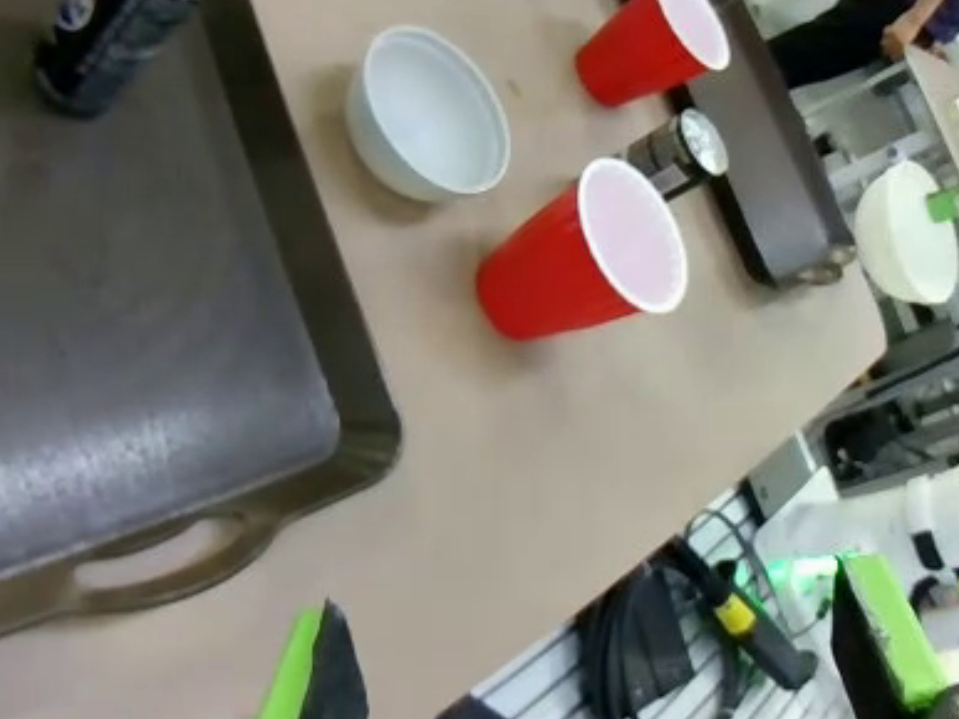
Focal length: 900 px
1. Edge to edge, how wide is the white bowl near column 427, row 120? Roughly is fine.
11cm
2. Could you tell me how long the cup near column 603, row 256 is in the real world? Roughly is fine.
13cm
3. What is the depth value of the cup near column 603, row 256? Roughly is fine.
50cm
